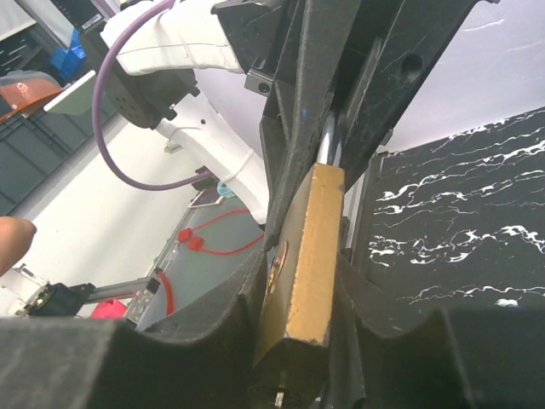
Operator: Tell me which of the spot at (422, 255) and the spot at (243, 239) is more distant from the lens.
Robot: the spot at (243, 239)
Operator: What's the length of the vector from the spot at (121, 143) to the spot at (491, 198)?
Robot: 2234 mm
Operator: What's the additional depth of the spot at (192, 205) compared with the spot at (491, 198)?
Robot: 604 mm
Operator: Estimate how far from the lens the spot at (298, 152) is.
Robot: 132 mm
Operator: How far is the spot at (157, 206) from me, looking through this camera?
Robot: 2518 mm
Operator: What's the camera's distance to the spot at (121, 143)?
Robot: 2329 mm
